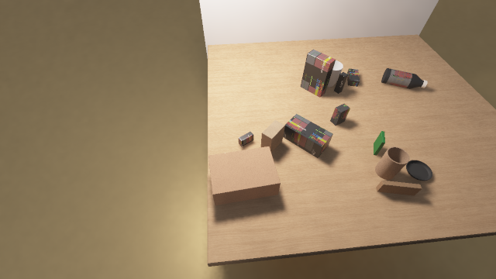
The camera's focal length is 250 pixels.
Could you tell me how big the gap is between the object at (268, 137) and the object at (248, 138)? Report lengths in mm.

41

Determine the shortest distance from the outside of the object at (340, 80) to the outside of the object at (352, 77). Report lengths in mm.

53

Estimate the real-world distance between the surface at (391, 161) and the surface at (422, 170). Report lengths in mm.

172

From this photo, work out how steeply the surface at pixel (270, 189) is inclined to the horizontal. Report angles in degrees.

90

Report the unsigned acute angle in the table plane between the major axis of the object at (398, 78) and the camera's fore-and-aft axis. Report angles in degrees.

68

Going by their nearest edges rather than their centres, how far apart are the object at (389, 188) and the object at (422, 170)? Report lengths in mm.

44

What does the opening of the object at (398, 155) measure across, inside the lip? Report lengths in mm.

57

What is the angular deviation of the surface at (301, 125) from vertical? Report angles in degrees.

90

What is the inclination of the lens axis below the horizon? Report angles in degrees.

51

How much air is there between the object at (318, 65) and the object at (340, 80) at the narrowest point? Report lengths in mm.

40

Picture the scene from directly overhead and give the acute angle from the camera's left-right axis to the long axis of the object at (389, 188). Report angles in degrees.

7

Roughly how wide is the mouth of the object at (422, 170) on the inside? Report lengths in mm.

73

